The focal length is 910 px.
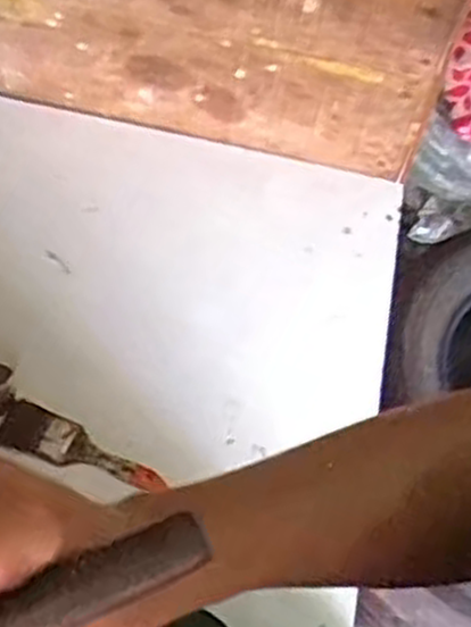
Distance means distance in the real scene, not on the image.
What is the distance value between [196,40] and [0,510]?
85.0 cm

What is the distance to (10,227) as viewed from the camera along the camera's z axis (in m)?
1.058

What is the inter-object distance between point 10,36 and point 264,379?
51.0 centimetres

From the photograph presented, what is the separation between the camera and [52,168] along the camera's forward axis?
110.6cm

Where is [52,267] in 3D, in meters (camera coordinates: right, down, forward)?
(-0.213, -0.054, 1.048)

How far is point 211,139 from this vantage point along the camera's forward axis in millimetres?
1154

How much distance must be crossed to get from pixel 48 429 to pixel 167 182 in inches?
13.68

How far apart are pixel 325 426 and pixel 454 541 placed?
0.587m

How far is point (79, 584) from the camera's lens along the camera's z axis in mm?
284

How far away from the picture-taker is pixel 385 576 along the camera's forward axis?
447mm

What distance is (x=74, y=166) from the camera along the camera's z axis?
1.110 metres

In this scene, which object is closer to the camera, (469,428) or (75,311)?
(469,428)

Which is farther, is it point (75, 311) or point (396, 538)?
point (75, 311)

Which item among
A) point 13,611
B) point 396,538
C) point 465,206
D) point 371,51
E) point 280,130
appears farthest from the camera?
point 465,206

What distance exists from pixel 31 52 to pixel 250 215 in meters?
0.335

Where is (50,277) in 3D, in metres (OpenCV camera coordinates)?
(-0.214, -0.041, 1.039)

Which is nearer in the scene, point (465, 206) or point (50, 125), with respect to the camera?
point (50, 125)

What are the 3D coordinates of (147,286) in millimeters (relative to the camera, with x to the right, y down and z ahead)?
(-102, -31, 1050)

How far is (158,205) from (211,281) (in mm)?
118

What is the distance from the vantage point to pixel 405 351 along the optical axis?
1.313m

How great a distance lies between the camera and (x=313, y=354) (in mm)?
1066

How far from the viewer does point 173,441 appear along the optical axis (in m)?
0.959

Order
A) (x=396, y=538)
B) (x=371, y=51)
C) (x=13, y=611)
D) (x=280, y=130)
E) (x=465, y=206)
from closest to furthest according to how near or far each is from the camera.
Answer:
(x=13, y=611) < (x=396, y=538) < (x=371, y=51) < (x=280, y=130) < (x=465, y=206)
